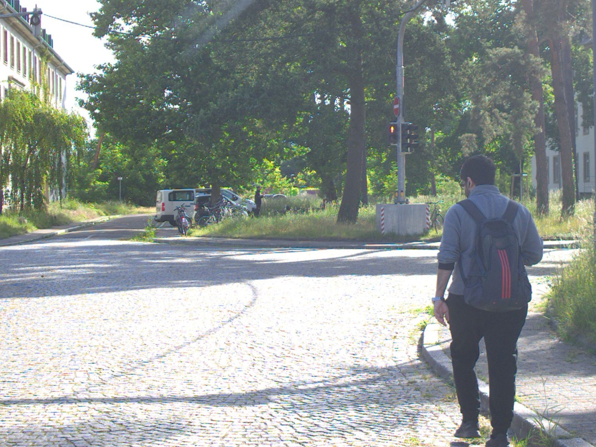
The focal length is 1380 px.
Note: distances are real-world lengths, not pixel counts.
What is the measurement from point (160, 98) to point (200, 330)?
4607 cm

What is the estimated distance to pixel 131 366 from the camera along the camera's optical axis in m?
12.2

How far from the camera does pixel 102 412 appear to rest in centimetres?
960

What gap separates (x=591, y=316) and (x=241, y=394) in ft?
13.1

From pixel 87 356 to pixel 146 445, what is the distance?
14.9ft

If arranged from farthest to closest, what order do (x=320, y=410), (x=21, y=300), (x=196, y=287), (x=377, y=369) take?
1. (x=196, y=287)
2. (x=21, y=300)
3. (x=377, y=369)
4. (x=320, y=410)

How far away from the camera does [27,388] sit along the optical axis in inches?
430

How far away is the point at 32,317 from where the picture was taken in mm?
17396

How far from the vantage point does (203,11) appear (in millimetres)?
59631

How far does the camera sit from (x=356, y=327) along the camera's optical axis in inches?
630

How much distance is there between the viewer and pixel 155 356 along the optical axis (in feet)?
42.0

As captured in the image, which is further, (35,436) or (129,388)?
(129,388)

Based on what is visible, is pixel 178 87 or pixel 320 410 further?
pixel 178 87

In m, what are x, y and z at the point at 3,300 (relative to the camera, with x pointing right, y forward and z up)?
(-4.28, 20.01, -1.11)

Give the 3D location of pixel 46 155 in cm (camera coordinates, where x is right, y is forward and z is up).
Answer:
(-1288, 7046, 346)

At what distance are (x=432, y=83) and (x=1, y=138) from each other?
111ft

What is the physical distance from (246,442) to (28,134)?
6295 centimetres

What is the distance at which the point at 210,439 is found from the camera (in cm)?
863

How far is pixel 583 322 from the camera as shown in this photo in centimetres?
1306

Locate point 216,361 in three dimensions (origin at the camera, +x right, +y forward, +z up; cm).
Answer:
(-75, 1256, -125)

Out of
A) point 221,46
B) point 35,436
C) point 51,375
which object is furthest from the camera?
point 221,46

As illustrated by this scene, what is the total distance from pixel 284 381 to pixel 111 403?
1.89 metres

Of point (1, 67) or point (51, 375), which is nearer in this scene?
point (51, 375)
